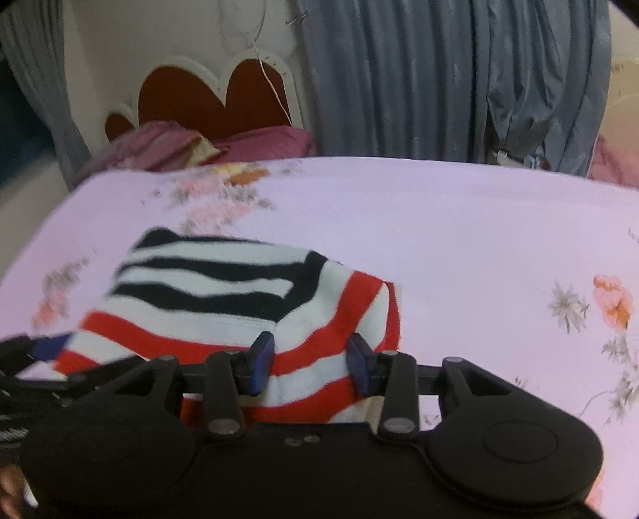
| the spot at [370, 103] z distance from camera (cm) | 115.2 |
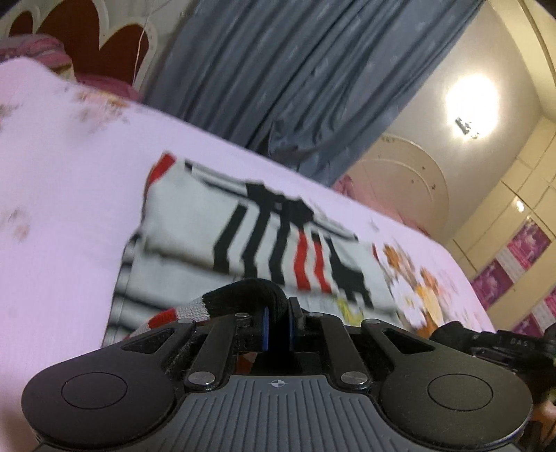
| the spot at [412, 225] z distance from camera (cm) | 215.5 |
